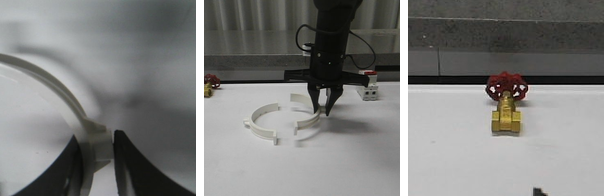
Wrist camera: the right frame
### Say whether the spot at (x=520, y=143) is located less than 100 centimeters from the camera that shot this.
yes

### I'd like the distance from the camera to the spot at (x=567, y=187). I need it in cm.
It's 47.4 centimeters away.

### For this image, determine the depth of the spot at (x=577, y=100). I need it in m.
About 0.596 meters.

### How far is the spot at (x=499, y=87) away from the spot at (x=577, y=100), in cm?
My estimate is 10.4 centimeters.

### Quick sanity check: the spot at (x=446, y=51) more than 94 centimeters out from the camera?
no

